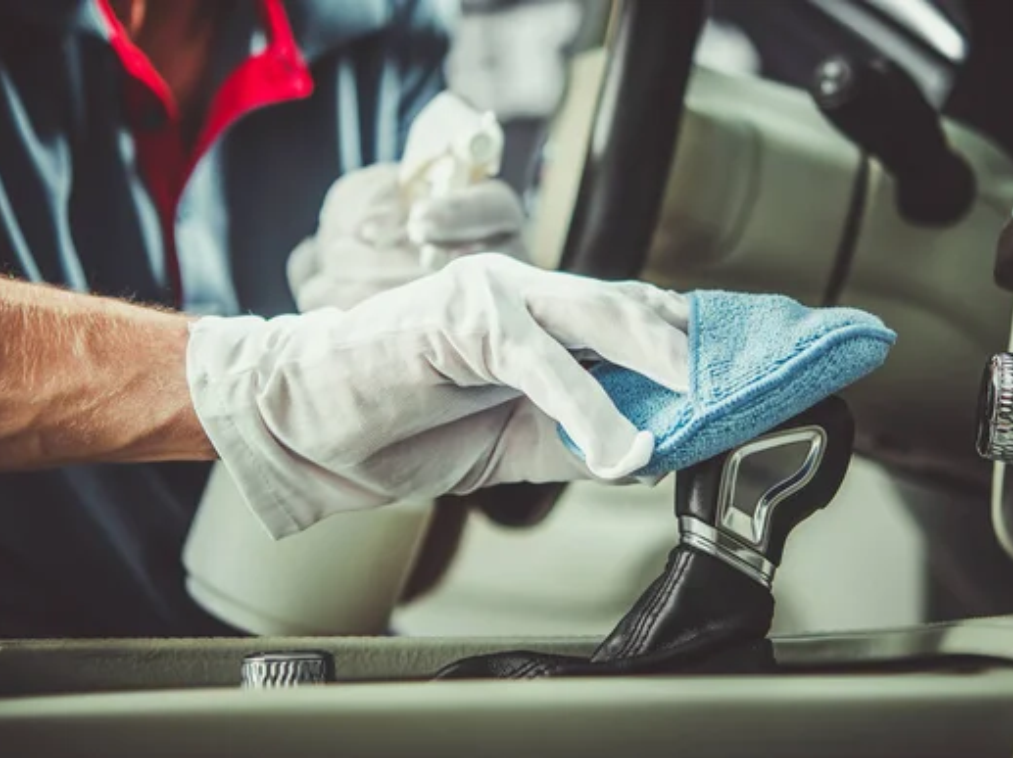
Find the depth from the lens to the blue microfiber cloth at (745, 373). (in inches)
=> About 25.0 in from the camera.
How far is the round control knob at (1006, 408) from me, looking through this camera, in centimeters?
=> Its depth is about 71.8 cm.
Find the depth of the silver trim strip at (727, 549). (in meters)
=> 0.663 m from the camera.
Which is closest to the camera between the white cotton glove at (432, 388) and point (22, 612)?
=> The white cotton glove at (432, 388) is the nearer one.
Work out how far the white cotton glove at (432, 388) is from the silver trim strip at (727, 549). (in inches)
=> That's roughly 5.1 in.
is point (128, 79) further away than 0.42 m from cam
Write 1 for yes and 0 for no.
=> 1
